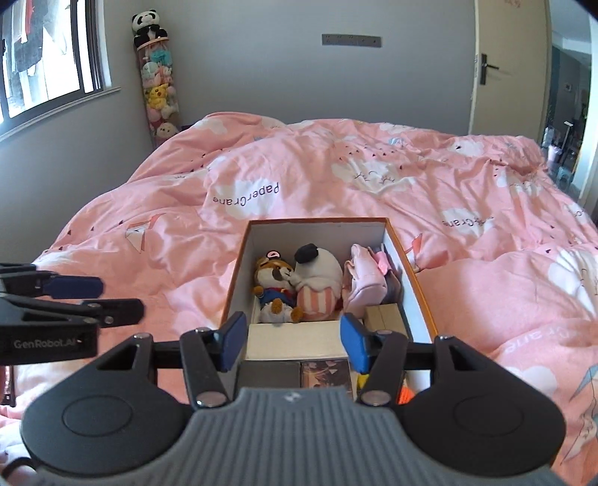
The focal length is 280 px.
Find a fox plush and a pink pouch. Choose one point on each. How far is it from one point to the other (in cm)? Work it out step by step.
Fox plush: pixel (274, 283), depth ~ 40.1 cm
Pink pouch: pixel (364, 283), depth ~ 34.1 cm
Difference across the image ~ 11.6 cm
Depth difference = 40.1 - 34.1 = 6.0 cm
Straight-line distance = sqrt(difference across the image**2 + depth difference**2) = sqrt(11.6**2 + 6.0**2) = 13.1 cm
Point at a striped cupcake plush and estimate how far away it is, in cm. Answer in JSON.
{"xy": [318, 283], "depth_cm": 37.9}
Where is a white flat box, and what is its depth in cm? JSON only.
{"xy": [295, 342], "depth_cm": 34.4}
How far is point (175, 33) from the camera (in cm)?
157.5
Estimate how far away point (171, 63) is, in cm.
169.9
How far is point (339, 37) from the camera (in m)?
1.555
